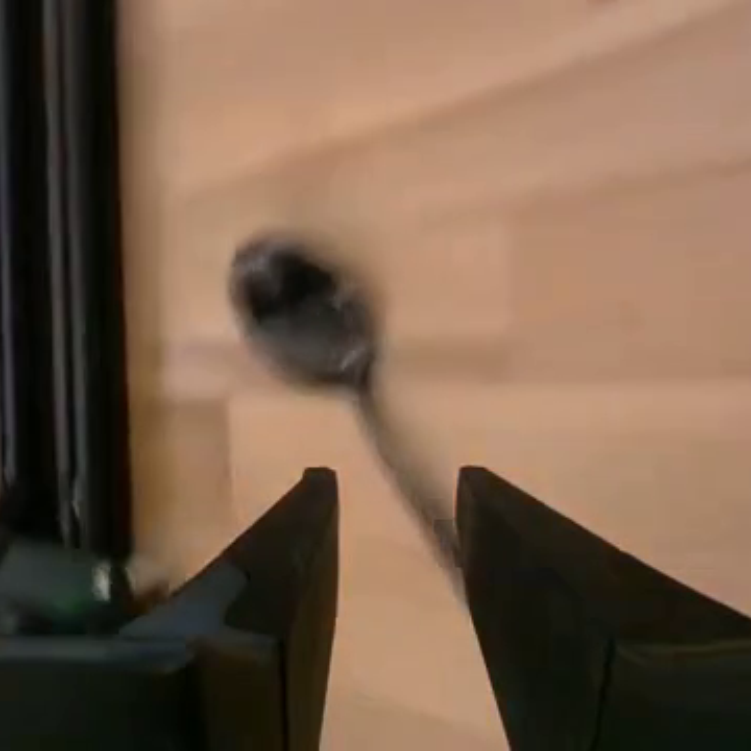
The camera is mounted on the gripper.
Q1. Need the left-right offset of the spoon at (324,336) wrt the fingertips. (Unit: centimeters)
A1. Left: 1.1 cm

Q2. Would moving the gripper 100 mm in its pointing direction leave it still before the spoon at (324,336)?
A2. Yes

